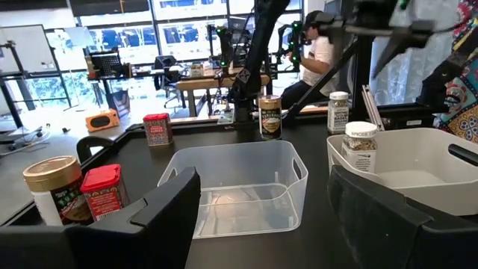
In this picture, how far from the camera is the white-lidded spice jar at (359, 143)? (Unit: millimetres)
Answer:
366
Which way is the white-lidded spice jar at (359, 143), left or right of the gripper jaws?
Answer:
right
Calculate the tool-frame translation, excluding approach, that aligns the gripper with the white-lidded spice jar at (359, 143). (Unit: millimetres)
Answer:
right 169 / down 76
